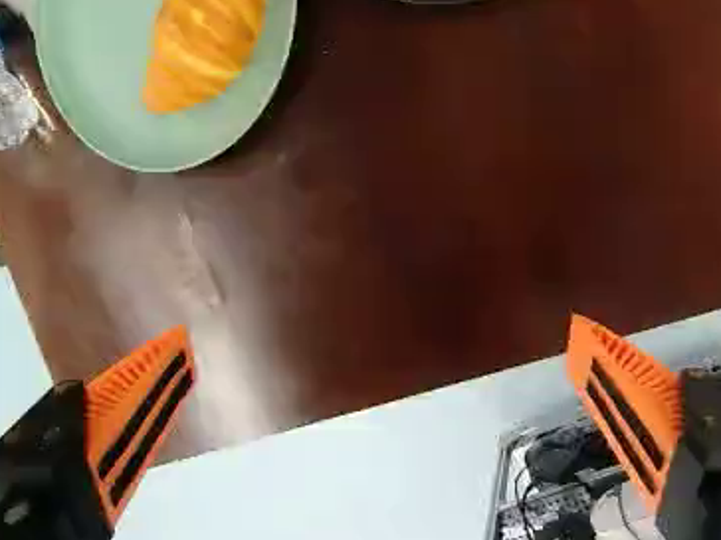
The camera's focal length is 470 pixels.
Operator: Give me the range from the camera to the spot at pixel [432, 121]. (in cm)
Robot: 32 cm
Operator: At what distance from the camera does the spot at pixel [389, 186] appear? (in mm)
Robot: 339 mm
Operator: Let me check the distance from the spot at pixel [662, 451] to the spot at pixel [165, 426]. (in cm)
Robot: 15 cm
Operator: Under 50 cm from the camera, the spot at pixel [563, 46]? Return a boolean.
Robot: true
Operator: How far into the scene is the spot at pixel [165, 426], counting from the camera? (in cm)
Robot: 17 cm
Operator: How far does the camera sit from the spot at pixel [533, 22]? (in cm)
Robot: 28 cm
